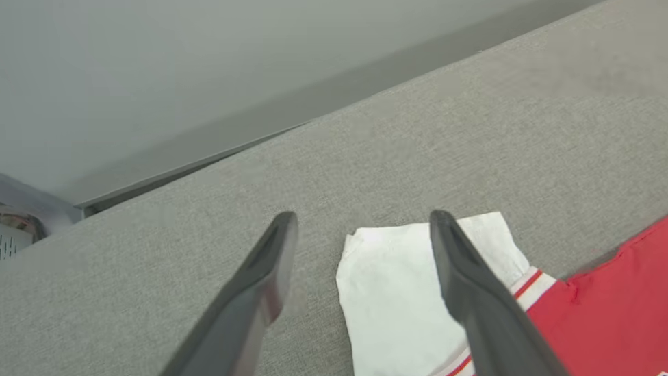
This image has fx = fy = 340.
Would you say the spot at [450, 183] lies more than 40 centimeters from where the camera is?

no

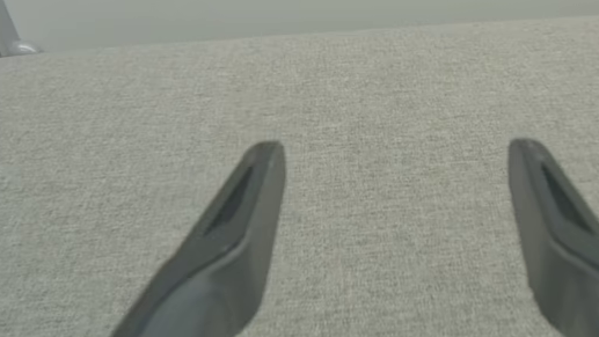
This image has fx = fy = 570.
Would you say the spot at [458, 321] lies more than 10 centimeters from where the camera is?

yes

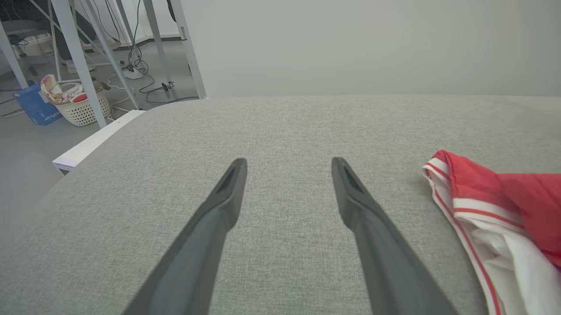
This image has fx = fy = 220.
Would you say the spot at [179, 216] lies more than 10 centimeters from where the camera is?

yes

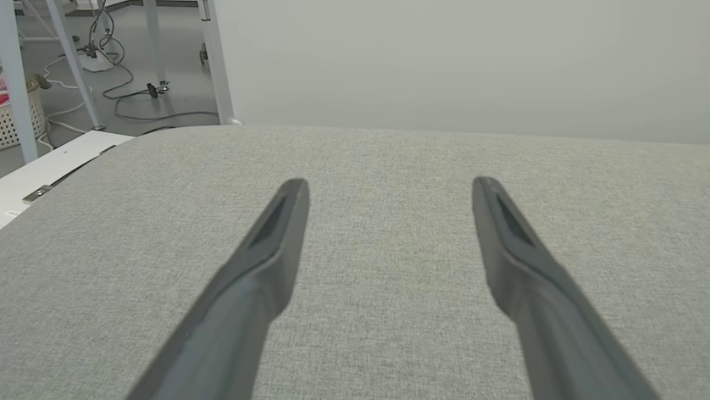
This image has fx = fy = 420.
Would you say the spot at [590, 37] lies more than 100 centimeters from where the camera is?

no

